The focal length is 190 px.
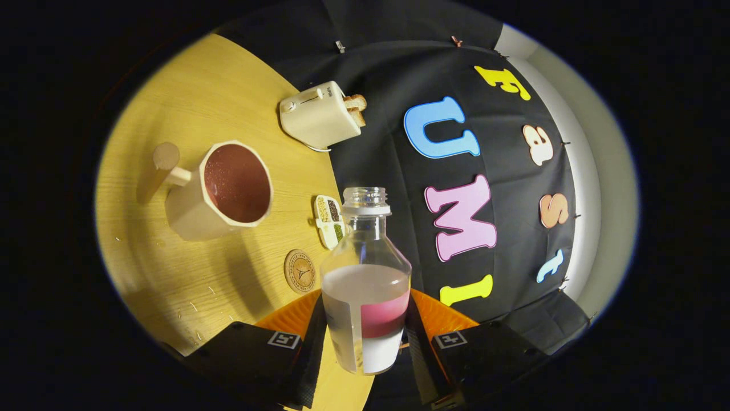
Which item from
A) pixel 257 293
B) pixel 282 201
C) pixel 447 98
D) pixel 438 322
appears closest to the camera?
pixel 438 322

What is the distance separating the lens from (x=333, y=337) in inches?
4.21

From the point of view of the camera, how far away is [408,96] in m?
0.673

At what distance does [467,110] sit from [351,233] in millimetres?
892

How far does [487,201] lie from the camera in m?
0.677

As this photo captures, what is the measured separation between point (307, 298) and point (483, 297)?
0.955m

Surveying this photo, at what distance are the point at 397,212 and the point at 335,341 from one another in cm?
64.9

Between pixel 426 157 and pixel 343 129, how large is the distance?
38.7cm

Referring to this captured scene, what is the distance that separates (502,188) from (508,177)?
0.071m

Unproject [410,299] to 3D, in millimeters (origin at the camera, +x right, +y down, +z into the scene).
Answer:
(29, 71, 117)

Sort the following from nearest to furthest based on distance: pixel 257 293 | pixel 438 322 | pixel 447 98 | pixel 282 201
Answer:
1. pixel 438 322
2. pixel 257 293
3. pixel 282 201
4. pixel 447 98

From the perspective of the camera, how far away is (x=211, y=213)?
0.087 m

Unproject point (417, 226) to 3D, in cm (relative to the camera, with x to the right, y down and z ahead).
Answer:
(18.8, 6.1, 72.6)

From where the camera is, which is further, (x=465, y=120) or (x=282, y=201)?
(x=465, y=120)

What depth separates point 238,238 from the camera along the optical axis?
0.193 m

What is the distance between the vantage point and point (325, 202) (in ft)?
1.419

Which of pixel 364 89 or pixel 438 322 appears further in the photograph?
pixel 364 89

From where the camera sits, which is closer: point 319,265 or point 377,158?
point 319,265

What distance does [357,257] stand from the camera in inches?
4.02

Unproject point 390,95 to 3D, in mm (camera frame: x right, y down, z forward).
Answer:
(93, -611, 682)

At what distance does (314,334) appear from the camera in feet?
0.246

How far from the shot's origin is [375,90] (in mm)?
688

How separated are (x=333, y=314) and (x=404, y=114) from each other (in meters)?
0.825
